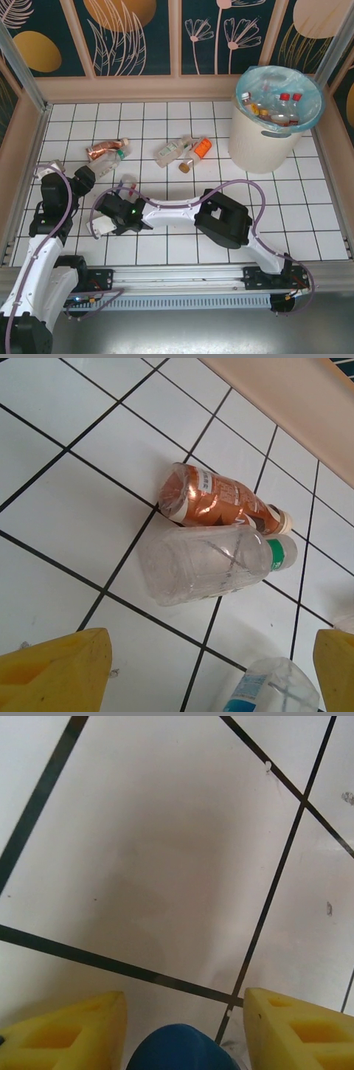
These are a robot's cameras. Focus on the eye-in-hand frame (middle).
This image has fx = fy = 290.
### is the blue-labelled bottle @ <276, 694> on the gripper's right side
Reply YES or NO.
YES

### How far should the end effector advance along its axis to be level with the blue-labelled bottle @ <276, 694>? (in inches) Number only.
2.7

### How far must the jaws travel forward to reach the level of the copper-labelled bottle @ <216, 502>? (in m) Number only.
0.182

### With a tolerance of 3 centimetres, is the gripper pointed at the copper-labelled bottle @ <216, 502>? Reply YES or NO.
YES

